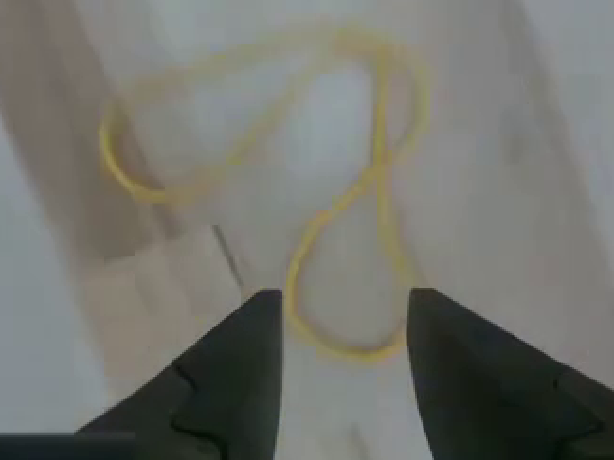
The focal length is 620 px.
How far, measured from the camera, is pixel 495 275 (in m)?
0.168

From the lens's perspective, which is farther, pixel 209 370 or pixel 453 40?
pixel 453 40

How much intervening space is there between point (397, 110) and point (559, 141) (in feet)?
0.149

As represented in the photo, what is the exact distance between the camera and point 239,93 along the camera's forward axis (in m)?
0.156

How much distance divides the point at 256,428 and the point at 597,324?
0.130 meters

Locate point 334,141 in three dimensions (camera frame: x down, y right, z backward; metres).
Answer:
(-0.023, 0.007, -0.160)

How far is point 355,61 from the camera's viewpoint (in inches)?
6.25

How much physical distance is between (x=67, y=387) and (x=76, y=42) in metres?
0.088

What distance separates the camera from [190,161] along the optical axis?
0.157 metres

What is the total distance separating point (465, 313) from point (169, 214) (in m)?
0.087

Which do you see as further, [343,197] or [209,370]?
[343,197]

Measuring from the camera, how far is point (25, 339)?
0.156 meters

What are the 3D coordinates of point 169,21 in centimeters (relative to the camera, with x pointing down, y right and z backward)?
(-5.3, -3.5, -15.3)

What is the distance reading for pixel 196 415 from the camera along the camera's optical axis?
6.3 cm

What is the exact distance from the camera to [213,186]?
15.8 centimetres

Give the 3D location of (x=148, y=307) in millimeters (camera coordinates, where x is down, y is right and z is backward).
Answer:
(20, -41, -159)

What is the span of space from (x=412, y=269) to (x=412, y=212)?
0.015m

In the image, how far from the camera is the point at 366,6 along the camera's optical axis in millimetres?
158

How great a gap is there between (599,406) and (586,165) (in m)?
0.117

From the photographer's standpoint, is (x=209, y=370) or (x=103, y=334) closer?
(x=209, y=370)

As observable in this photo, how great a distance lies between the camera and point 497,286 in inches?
6.64
